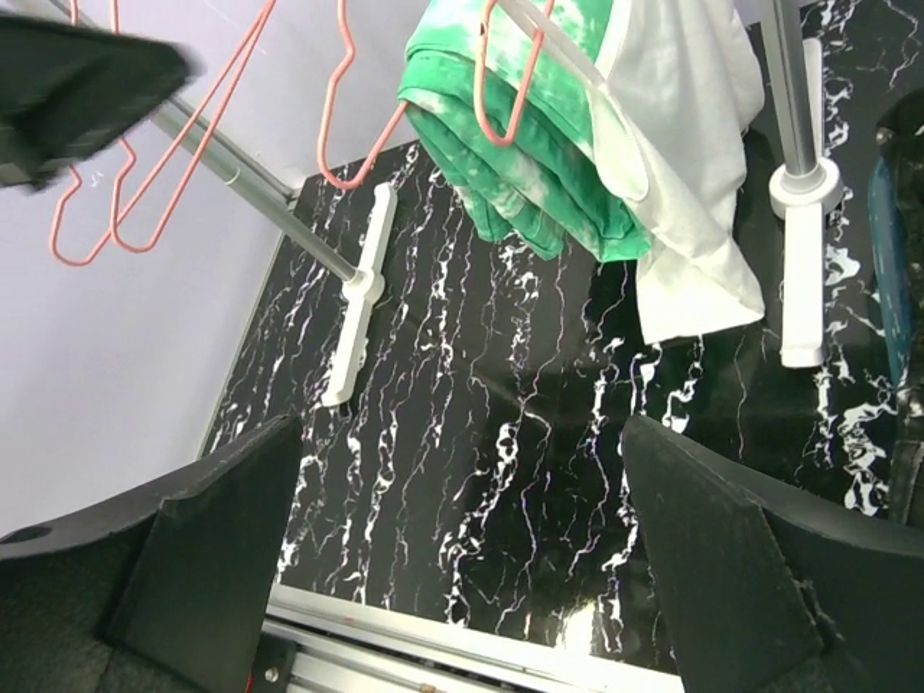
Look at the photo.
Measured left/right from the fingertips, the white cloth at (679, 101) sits 16.4 cm to the right.
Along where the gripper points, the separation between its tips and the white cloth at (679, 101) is 33.9 cm.
